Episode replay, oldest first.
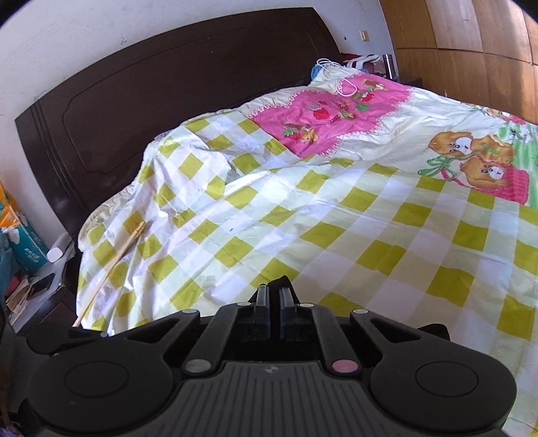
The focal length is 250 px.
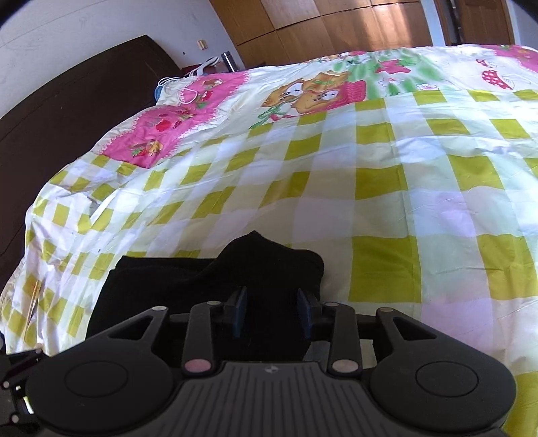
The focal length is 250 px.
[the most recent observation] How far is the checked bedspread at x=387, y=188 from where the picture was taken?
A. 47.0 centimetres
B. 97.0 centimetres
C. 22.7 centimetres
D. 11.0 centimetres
C.

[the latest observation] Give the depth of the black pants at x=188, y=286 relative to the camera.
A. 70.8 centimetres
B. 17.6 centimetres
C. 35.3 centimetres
B.

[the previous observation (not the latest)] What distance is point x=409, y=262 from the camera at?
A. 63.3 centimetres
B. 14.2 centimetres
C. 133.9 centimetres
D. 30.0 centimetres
D.

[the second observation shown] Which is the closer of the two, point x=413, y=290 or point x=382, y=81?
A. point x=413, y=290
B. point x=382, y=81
A.

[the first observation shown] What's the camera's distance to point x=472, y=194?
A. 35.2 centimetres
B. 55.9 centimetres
A.

